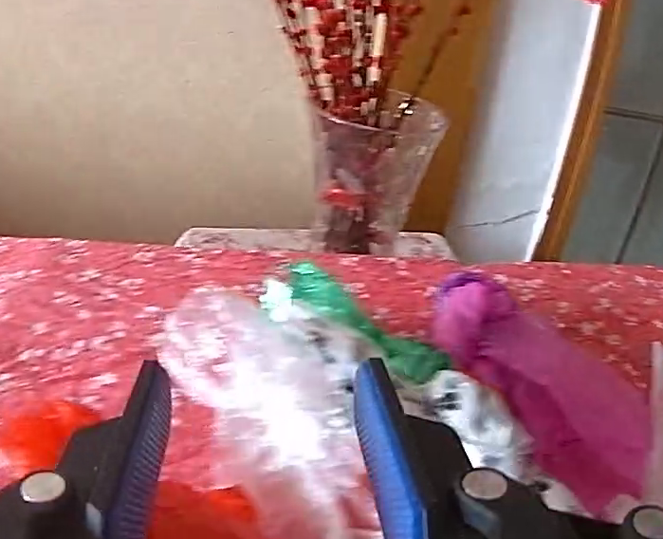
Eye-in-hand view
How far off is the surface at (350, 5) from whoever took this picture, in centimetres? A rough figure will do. 45 centimetres
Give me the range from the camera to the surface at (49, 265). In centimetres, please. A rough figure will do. 33 centimetres
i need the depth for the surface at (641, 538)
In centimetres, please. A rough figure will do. 7 centimetres
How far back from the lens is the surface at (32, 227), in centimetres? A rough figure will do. 87 centimetres
